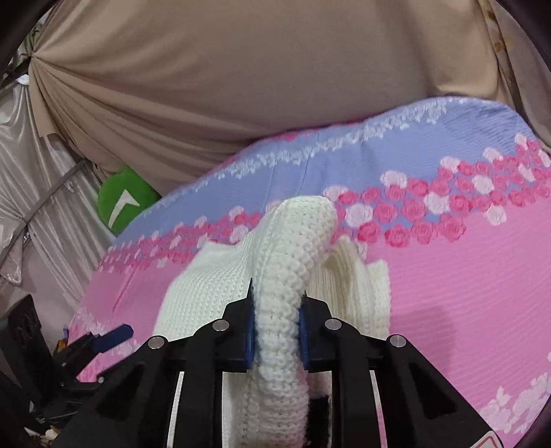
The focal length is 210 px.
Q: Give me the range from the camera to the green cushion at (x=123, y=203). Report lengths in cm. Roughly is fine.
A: The camera sees the green cushion at (x=123, y=203) at a depth of 77 centimetres.
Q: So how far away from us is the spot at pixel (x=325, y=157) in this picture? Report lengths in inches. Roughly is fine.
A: The z-distance from the camera to the spot at pixel (x=325, y=157) is 15 inches.
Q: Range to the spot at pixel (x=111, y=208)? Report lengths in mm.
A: The spot at pixel (x=111, y=208) lies at roughly 779 millimetres from the camera.
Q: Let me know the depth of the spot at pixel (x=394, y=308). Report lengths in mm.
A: The spot at pixel (x=394, y=308) is at a depth of 166 millimetres.
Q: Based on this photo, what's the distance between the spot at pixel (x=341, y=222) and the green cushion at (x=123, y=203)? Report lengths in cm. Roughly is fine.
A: The 3D distance between the spot at pixel (x=341, y=222) and the green cushion at (x=123, y=203) comes to 92 centimetres.
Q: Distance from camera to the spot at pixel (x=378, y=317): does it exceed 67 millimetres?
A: yes
